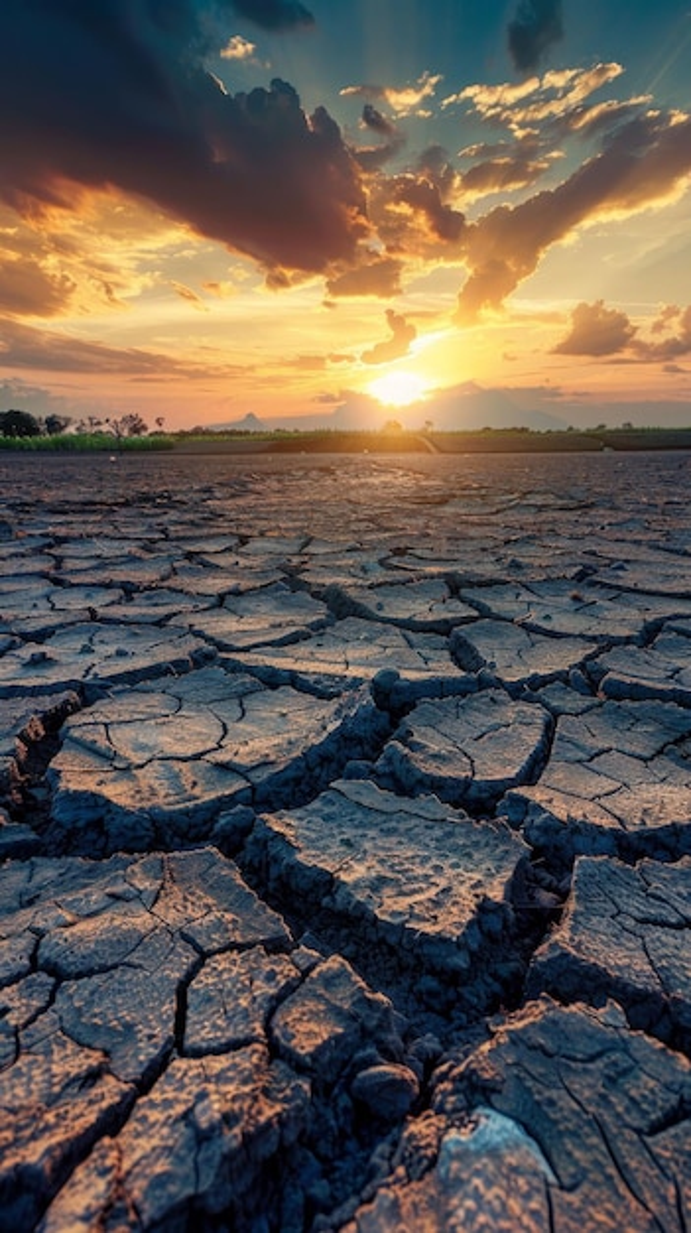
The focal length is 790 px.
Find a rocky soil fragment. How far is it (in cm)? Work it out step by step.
Position in the image: (195, 755)
Opposite edges: (54, 794), (376, 712)
Span in pixels = sqrt((376 - 54)^2 + (794 - 712)^2) = 332 px
True span: about 38.0 cm
Distance = focal length * true span / span in pixels = 790 * 38.0 / 332 = 90.4 cm
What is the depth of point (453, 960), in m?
0.626
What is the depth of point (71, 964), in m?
0.614
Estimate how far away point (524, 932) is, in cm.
67.2
